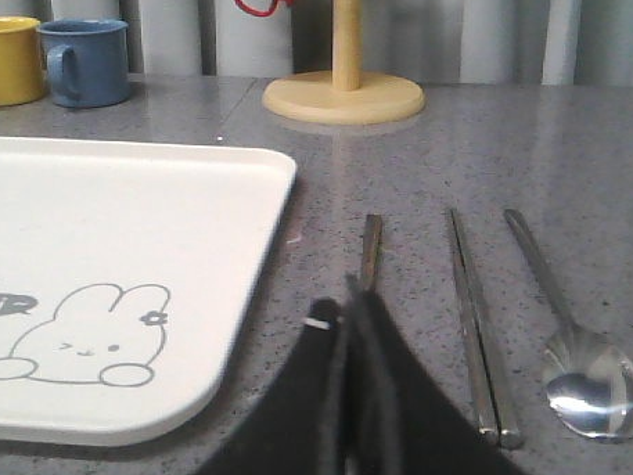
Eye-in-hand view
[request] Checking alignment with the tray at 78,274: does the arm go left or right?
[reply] Left
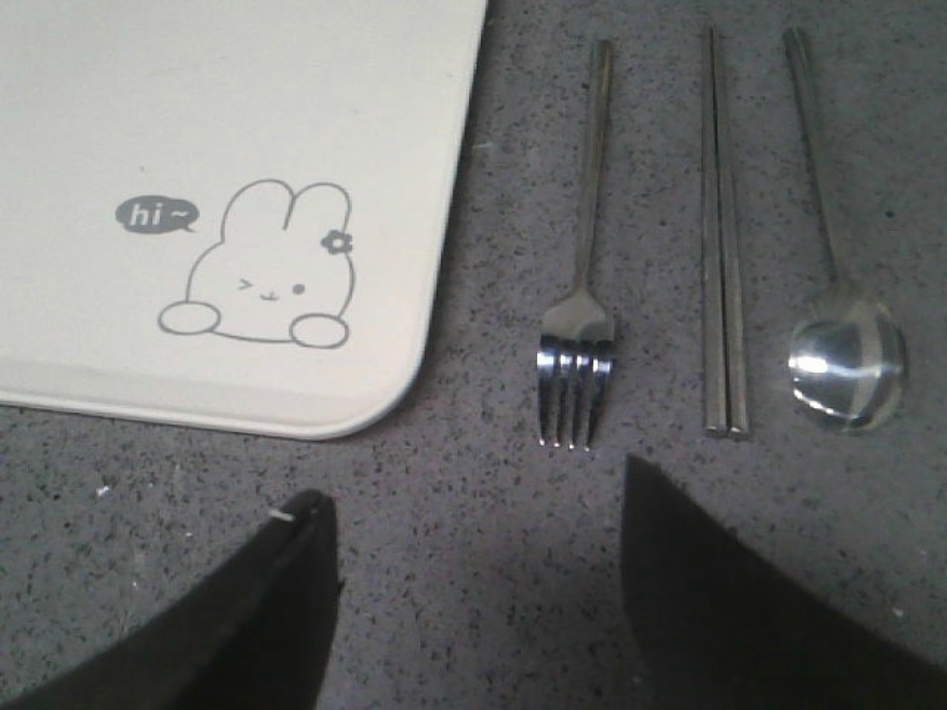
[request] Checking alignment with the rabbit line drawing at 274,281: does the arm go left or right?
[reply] Left
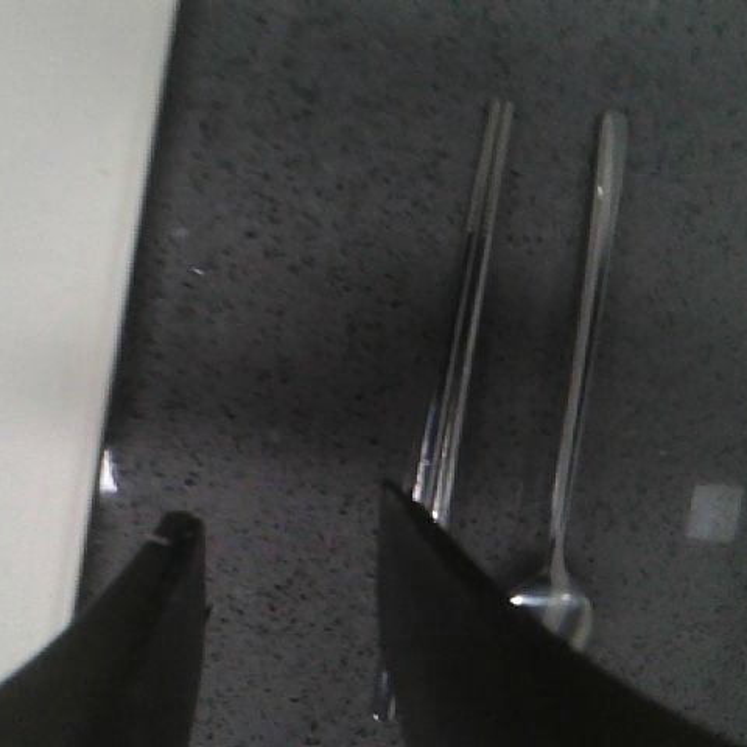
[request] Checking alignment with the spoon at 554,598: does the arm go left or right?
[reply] Right
